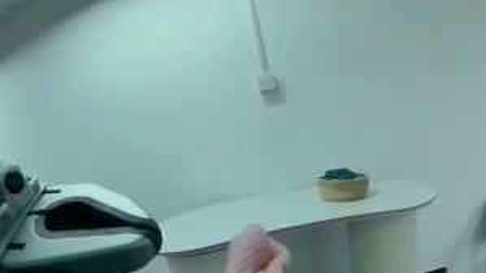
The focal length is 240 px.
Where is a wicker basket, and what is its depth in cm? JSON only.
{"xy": [334, 190], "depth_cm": 94.3}
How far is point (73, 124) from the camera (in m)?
1.381
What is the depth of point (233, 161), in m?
1.315
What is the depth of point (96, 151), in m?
1.387
